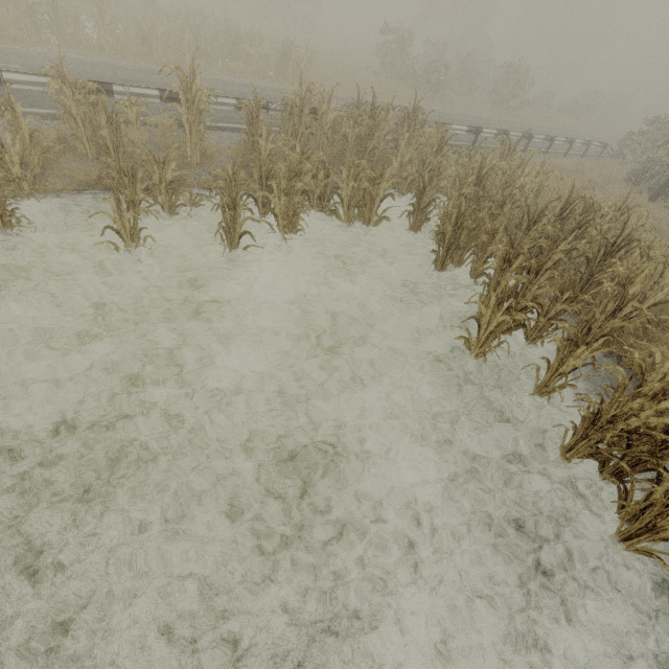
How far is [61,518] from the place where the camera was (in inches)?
127

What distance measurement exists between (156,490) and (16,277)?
4.45m

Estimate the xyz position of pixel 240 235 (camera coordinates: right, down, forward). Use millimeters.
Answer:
(-1656, -1749, 5922)

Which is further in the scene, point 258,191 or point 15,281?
point 258,191

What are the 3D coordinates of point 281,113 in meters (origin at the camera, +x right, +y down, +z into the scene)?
(-1.35, -5.63, 8.52)

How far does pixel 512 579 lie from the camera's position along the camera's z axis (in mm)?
3395

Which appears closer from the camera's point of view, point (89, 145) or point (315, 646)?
point (315, 646)

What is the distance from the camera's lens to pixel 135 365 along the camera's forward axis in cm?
461

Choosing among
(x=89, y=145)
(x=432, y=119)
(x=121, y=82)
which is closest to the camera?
(x=89, y=145)

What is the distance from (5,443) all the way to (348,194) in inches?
267

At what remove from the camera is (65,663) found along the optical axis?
259 cm

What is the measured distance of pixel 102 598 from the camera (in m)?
2.88

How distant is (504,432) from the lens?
4.66 meters

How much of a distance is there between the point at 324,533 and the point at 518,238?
250 inches

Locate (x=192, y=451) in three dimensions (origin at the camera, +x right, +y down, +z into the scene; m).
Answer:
(-1.66, 1.37, 3.93)

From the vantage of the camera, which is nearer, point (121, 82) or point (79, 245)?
point (79, 245)

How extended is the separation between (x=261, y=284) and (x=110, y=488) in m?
4.02

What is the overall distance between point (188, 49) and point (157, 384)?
773 inches

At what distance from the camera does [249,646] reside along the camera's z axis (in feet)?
9.32

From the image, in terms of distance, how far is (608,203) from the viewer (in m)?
7.29

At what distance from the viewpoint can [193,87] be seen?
6898 mm

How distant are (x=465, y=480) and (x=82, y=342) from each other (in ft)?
17.9

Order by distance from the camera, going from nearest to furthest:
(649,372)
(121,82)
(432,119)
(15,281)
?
(15,281) → (649,372) → (121,82) → (432,119)
